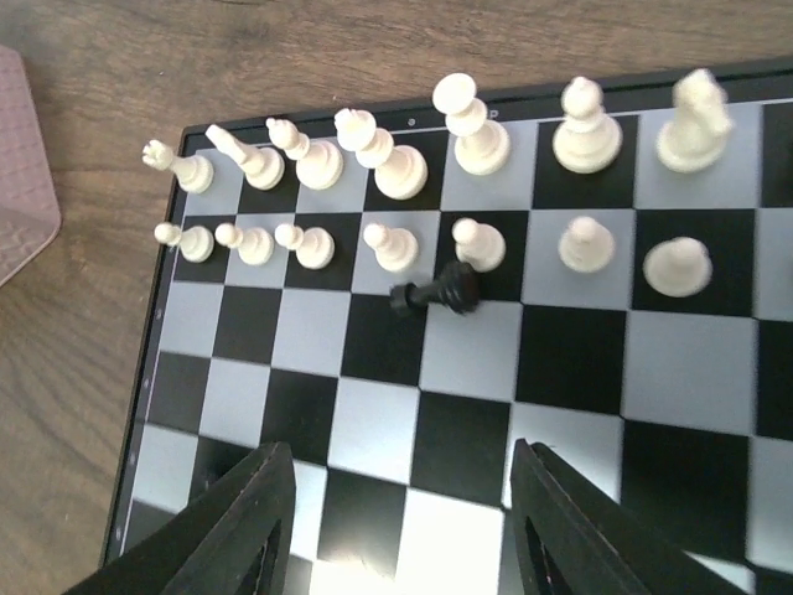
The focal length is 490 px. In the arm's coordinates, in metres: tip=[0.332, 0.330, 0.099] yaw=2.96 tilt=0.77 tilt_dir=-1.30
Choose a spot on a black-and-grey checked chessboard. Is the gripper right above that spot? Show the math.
Black-and-grey checked chessboard: pixel (662, 396)
Spot straight below the gripper: (482, 449)
Error right in the picture: about 0.053 m
Error up in the picture: about 0.016 m
Picture right, in the arm's axes = (cos(yaw), sin(yaw)) = (cos(2.96), sin(2.96)) = (-0.984, 0.181)
Picture up, in the arm's axes = (-sin(yaw), cos(yaw)) = (-0.181, -0.984)
Move = error right * picture right + error up * picture up = 0.053 * (-0.984, 0.181) + 0.016 * (-0.181, -0.984) = (-0.055, -0.006) m
Goal = tip + move = (0.332, 0.330) + (-0.055, -0.006) = (0.277, 0.324) m
Distance to move = sqrt((-0.055)^2 + (-0.006)^2) = 0.055 m
Lined up (within 0.02 m)? 0.055 >= 0.02, so no
